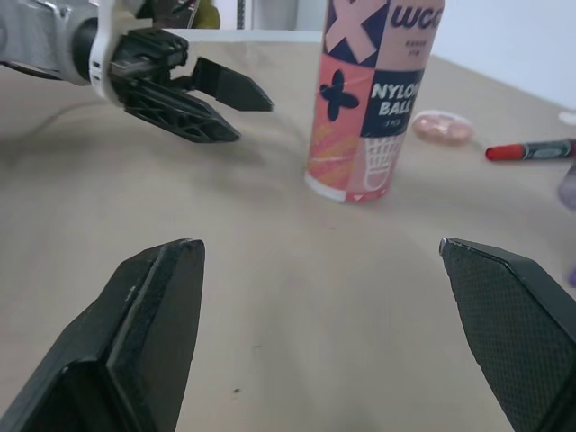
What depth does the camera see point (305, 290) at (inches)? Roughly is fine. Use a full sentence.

From where the picture was taken, point (305, 290) is about 7 in away.

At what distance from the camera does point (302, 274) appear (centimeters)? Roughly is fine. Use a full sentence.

From where the picture was taken, point (302, 274) is about 20 cm away.

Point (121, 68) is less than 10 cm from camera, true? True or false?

false

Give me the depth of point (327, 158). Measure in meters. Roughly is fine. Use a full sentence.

From the viewpoint of this photo, point (327, 158) is 0.25 m away.

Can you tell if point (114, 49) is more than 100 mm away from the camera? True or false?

true

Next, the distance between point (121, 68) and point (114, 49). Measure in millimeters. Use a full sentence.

The straight-line distance between point (121, 68) and point (114, 49) is 19 mm.

